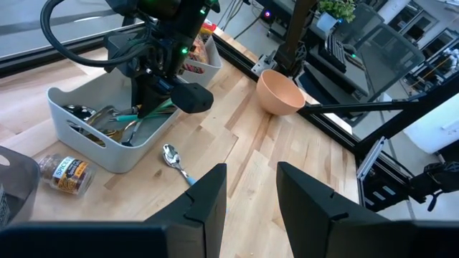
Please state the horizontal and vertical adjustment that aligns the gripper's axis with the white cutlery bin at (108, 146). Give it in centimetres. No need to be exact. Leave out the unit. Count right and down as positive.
[-17, 6]
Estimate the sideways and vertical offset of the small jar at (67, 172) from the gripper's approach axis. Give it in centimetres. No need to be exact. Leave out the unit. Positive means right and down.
[-21, 9]
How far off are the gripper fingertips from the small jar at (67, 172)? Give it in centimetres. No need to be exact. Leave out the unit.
27
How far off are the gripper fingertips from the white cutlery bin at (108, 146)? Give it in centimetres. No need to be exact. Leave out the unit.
25
